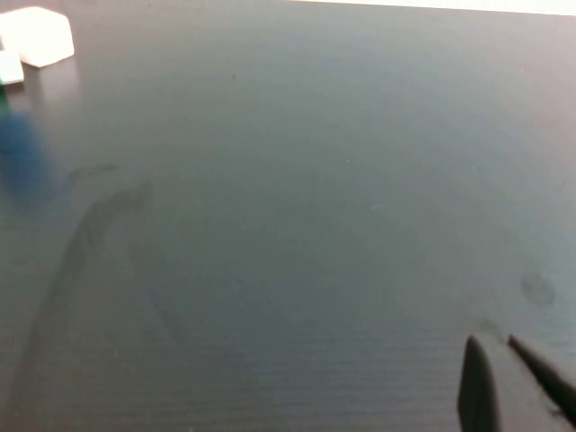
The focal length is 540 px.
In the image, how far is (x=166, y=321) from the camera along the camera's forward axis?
0.18 metres

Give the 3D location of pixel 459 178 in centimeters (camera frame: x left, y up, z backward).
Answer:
(-8.5, 2.1, -26.0)

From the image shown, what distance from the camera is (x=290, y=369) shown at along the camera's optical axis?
173 millimetres

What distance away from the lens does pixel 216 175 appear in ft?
0.81

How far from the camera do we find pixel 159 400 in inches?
6.37

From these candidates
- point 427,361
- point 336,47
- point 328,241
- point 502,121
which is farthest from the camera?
point 336,47

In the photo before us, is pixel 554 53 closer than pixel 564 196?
No

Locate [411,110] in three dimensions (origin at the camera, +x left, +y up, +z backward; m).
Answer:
(-0.074, 0.063, -0.308)

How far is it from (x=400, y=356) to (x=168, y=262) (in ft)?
0.30

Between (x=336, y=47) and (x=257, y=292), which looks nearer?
(x=257, y=292)

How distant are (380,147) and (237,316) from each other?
0.431ft

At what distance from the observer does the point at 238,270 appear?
0.20m

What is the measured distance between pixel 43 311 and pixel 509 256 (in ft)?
0.58

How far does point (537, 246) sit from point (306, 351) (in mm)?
115

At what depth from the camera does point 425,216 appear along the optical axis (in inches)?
9.32

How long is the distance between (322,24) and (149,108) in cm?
16.8

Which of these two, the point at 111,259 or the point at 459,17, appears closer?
the point at 111,259

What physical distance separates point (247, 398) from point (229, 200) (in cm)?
9.5

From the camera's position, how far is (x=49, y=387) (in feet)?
0.53

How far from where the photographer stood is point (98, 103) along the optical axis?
0.29 metres

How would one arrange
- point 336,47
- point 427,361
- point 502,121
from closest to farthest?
point 427,361, point 502,121, point 336,47

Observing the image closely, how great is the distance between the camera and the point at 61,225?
0.706ft

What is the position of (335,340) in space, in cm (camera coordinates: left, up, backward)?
(-1.8, -4.0, -18.3)
